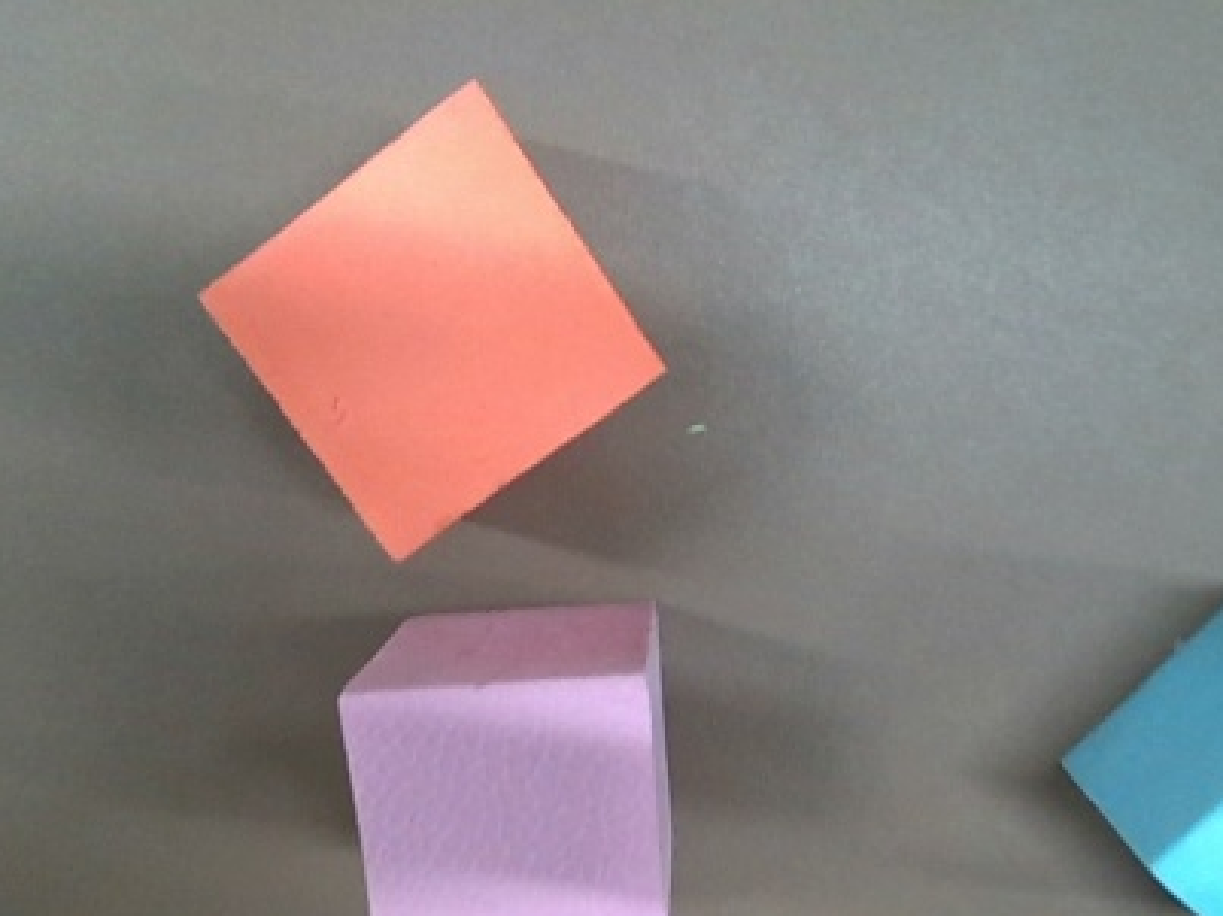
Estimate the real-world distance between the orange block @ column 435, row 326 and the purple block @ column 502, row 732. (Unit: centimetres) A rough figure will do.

7 centimetres

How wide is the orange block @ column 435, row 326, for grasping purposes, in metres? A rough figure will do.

0.06 metres

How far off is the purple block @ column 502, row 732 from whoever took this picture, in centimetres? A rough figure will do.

22 centimetres

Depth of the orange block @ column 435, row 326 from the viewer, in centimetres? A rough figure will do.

21 centimetres

